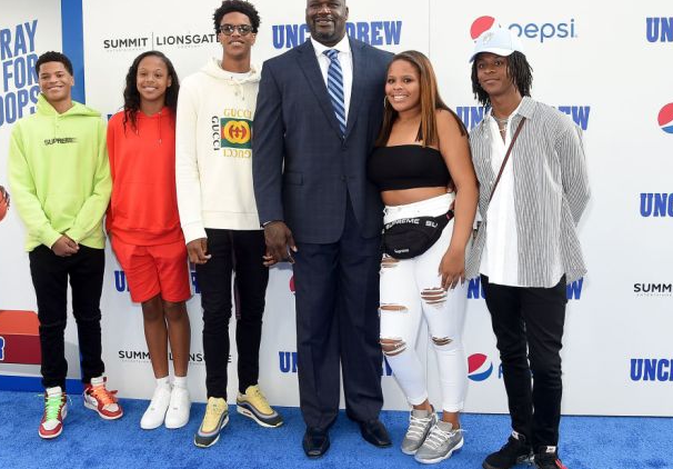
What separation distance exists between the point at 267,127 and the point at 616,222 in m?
1.88

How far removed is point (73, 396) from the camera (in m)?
3.25

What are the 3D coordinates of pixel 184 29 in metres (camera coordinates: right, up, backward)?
(-0.82, 1.11, -3.02)

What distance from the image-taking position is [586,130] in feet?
9.55

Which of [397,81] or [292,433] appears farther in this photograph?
[292,433]

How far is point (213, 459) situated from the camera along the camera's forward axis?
8.32 ft

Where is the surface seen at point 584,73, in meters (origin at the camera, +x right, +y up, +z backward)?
(1.25, 0.81, -2.88)

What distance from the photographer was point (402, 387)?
259 cm

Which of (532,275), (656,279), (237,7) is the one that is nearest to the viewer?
(532,275)

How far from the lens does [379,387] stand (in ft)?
8.93

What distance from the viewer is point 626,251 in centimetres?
298

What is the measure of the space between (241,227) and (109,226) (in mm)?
775

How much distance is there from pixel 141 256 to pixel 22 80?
1.41m

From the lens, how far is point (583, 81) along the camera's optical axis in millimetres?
2888

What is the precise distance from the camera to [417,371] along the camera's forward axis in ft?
8.34

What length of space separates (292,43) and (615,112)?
1695 mm

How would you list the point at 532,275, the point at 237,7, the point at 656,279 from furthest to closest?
the point at 656,279 > the point at 237,7 > the point at 532,275

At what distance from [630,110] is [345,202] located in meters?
1.60

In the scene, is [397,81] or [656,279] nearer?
[397,81]

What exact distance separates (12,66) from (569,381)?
3.60 meters

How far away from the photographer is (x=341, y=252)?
252 cm

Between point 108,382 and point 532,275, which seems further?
point 108,382

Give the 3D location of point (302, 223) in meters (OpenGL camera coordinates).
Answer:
(-0.15, 0.05, -2.44)
